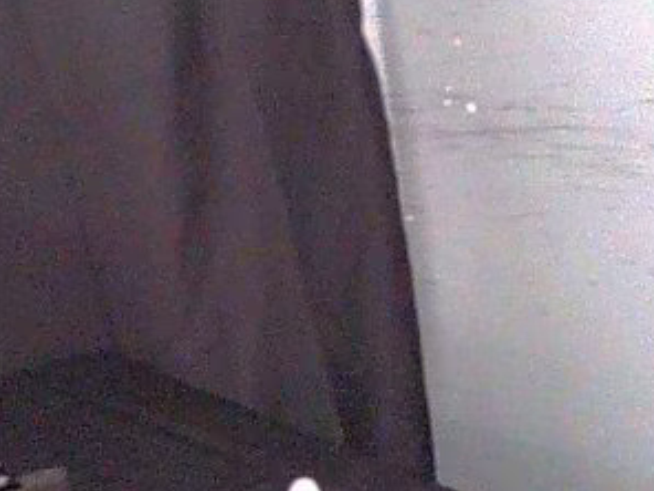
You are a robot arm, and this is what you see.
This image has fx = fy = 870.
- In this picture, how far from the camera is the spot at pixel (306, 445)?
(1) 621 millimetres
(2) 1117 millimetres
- (1) 621 millimetres
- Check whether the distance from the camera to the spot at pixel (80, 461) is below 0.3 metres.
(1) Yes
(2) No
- (2) No
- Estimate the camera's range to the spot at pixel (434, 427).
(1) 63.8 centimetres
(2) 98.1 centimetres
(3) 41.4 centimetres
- (2) 98.1 centimetres
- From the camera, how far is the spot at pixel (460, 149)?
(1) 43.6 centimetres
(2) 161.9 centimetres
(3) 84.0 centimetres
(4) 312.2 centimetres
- (3) 84.0 centimetres
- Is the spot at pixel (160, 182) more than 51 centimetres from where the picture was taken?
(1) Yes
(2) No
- (1) Yes
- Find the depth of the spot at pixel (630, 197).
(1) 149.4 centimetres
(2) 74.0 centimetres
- (2) 74.0 centimetres
